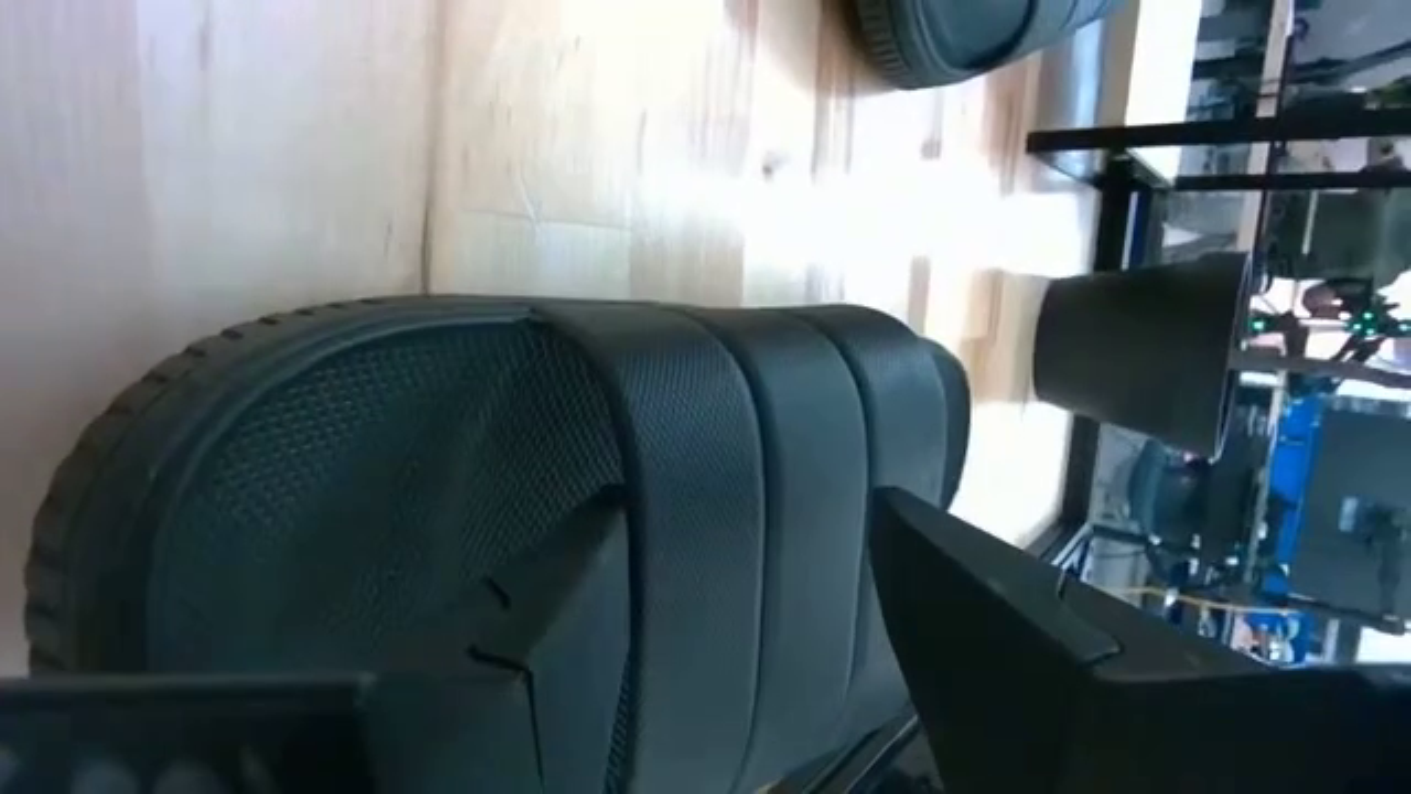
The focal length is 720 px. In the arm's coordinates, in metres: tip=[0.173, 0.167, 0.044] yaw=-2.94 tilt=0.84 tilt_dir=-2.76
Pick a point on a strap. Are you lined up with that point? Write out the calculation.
Strap: at (728, 420)
Where the gripper would land if it went straight down: (703, 490)
Gap right in the image ~ 0.009 m
Gap up in the image ~ 0.009 m
Image right, in the arm's axes = (cos(yaw), sin(yaw)) = (cos(-2.94), sin(-2.94)) = (-0.980, -0.200)
Image up, in the arm's axes = (-sin(yaw), cos(yaw)) = (0.200, -0.980)
Move = gap right * image right + gap up * image up = 0.009 * (-0.980, -0.200) + 0.009 * (0.200, -0.980) = (-0.007, -0.011) m
Goal = tip + move = (0.173, 0.167) + (-0.007, -0.011) = (0.166, 0.156) m
Distance to move = sqrt((-0.007)**2 + (-0.011)**2) = 0.013 m
Lined up (within 0.02 m)? 0.013 < 0.02, so yes
